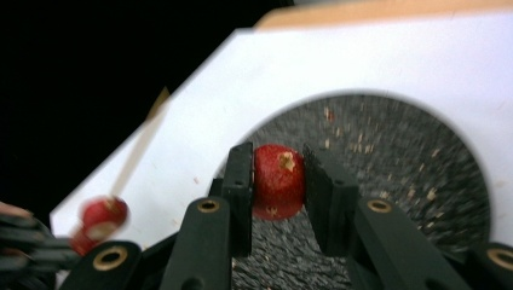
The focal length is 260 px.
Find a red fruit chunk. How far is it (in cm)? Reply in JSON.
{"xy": [278, 161], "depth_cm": 9.9}
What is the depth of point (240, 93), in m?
0.399
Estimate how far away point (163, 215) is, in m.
0.313
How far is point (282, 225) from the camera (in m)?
0.210
